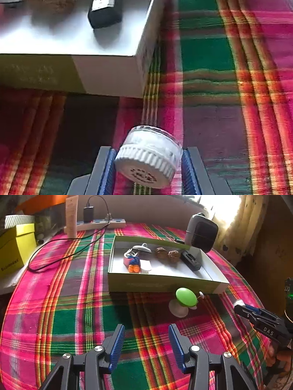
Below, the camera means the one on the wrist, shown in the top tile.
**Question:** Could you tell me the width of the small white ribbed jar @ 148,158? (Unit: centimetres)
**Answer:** About 2.5 centimetres

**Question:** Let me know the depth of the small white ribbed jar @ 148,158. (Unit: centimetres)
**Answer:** About 10.4 centimetres

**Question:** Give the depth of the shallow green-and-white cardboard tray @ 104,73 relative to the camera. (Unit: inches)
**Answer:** About 6.2 inches

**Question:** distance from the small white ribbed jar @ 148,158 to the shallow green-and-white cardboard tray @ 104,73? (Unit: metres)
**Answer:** About 0.068 metres

